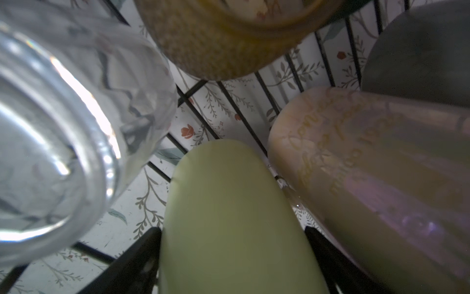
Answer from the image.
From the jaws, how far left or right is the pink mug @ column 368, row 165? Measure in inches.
2.1 in to the right
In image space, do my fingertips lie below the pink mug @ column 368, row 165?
yes
